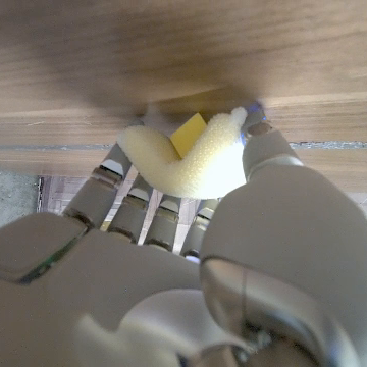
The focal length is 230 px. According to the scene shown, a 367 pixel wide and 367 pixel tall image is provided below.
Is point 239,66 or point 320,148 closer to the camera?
point 239,66

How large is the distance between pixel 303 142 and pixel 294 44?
0.11 m

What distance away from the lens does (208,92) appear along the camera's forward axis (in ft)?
0.40

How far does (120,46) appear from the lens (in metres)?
0.10

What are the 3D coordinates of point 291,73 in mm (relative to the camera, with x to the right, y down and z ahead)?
(49, -45, 104)

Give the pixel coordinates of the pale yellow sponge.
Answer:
(182, 164)

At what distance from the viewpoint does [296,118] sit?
14.6 cm

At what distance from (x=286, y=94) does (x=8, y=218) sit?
65.7 centimetres

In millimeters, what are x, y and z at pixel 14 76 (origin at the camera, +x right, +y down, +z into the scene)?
(-93, -54, 125)

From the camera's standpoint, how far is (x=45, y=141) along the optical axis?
246mm

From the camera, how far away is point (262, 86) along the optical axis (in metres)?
0.12

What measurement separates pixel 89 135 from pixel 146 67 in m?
0.13

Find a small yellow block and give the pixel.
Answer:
(186, 134)

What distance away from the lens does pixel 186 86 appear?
121 millimetres

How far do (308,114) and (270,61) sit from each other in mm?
58

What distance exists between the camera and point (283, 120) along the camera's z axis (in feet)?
0.49

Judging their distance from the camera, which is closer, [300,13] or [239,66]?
[300,13]

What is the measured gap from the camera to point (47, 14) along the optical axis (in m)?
0.08

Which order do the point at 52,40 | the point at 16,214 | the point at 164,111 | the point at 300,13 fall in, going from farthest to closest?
the point at 16,214, the point at 164,111, the point at 52,40, the point at 300,13
